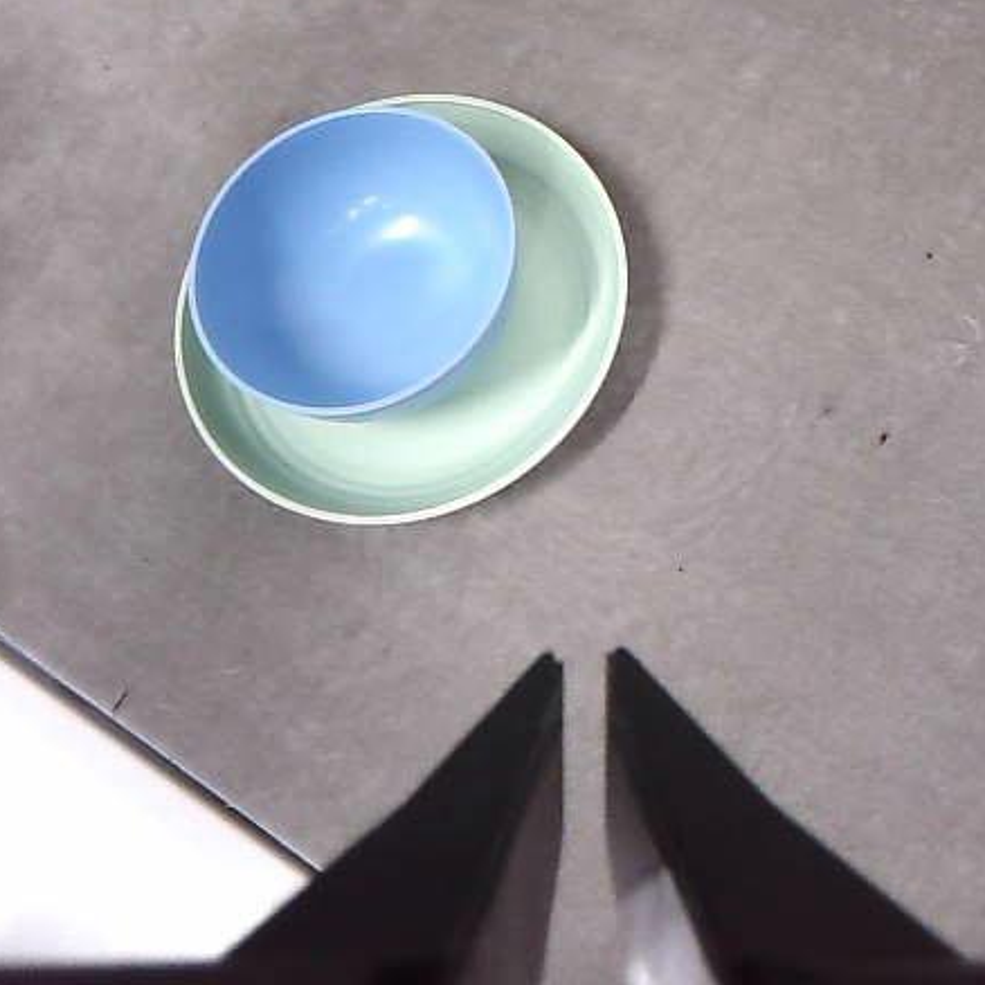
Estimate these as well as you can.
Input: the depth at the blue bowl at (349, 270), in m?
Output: 0.46 m.
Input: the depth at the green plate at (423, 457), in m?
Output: 0.43 m.
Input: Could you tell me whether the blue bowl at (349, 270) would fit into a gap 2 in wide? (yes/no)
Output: no
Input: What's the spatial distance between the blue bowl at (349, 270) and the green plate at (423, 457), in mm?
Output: I'd say 99 mm.
